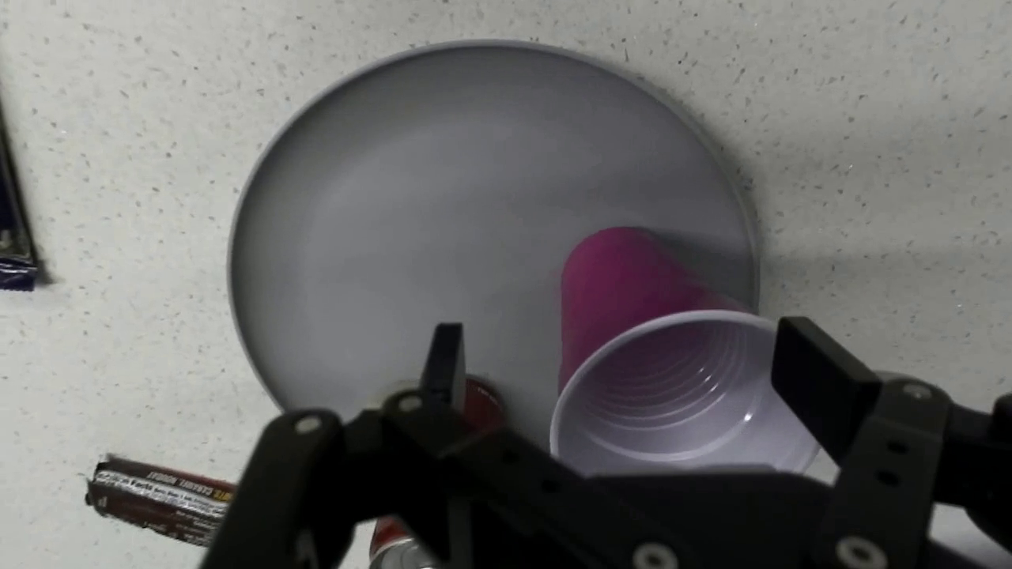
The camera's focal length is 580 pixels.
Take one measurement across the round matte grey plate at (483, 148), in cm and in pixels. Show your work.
Physical span ≈ 25.8 cm
Edges: (266, 386), (670, 108)
Span in pixels = √((670 − 266)² + (386 − 108)²) = 490 px
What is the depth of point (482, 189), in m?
0.280
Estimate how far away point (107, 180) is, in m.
0.281
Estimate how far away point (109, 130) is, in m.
0.270
